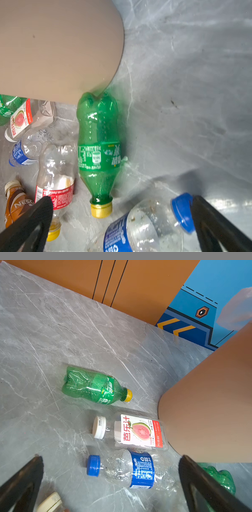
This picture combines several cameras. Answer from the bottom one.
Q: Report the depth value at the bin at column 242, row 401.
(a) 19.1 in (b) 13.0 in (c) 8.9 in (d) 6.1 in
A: c
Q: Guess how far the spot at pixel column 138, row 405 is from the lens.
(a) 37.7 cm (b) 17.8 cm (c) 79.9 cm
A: a
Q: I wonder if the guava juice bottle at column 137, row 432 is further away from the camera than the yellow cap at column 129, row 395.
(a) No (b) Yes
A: a
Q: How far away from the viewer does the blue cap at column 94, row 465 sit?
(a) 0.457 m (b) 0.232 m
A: b
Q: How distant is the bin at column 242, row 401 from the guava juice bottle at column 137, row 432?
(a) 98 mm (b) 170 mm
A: b
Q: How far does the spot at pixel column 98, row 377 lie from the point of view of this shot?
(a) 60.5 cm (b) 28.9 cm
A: b
